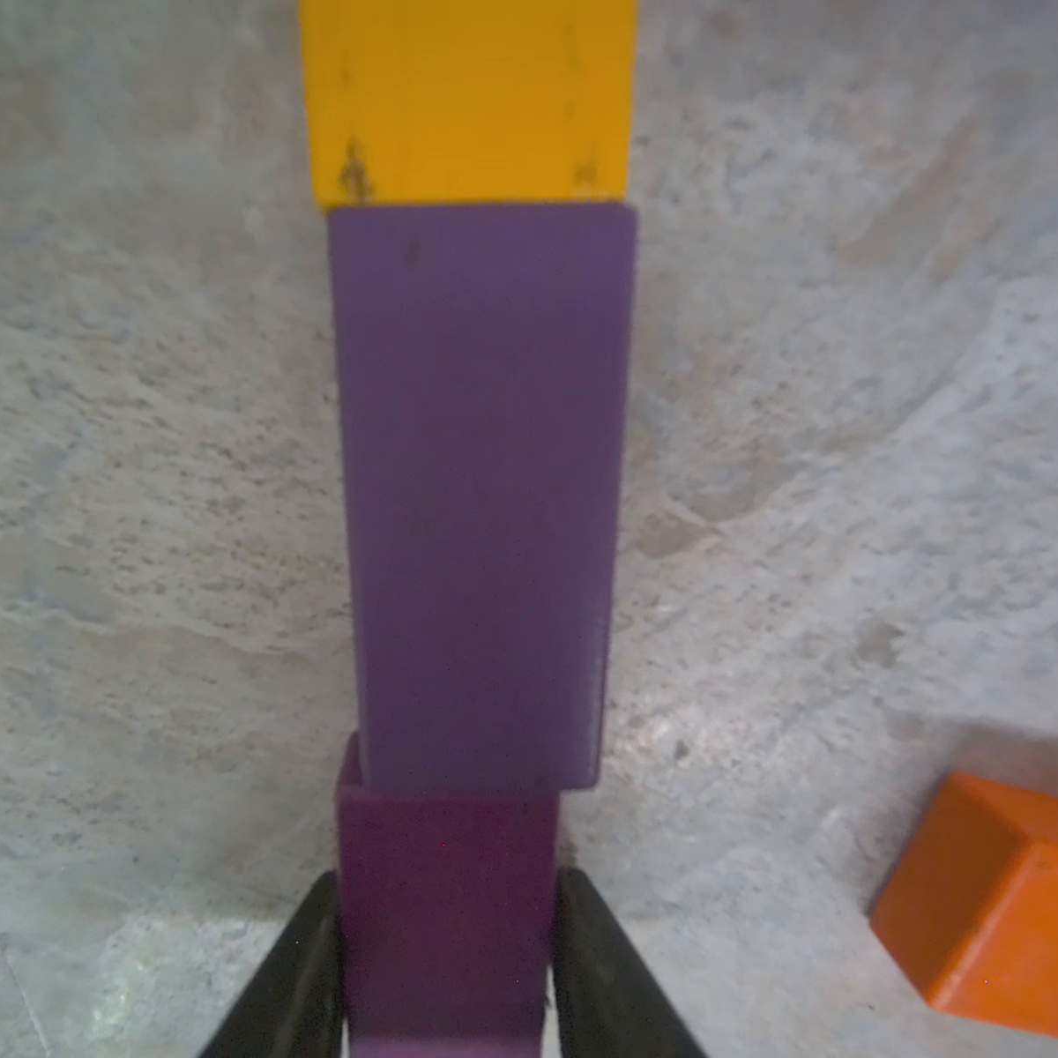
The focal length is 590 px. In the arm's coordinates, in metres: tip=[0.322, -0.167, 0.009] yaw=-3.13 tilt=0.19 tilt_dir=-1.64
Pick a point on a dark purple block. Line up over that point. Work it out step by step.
Dark purple block: at (448, 851)
Spot straight below the gripper: (454, 891)
Gap right in the image ≈ -0.001 m
Gap up in the image ≈ 0.019 m
Image right, in the arm's axes = (cos(yaw), sin(yaw)) = (cos(-3.13), sin(-3.13)) = (-1.000, -0.012)
Image up, in the arm's axes = (-sin(yaw), cos(yaw)) = (0.012, -1.000)
Move = gap right · image right + gap up · image up = -0.001 · (-1.000, -0.012) + 0.019 · (0.012, -1.000) = (0.001, -0.019) m
Target = tip + move = (0.322, -0.167) + (0.001, -0.019) = (0.323, -0.186) m
Length of the move = √(0.001² + (-0.019)²) = 0.019 m
Lined up before moving (within 0.02 m)? 0.019 < 0.02, so yes
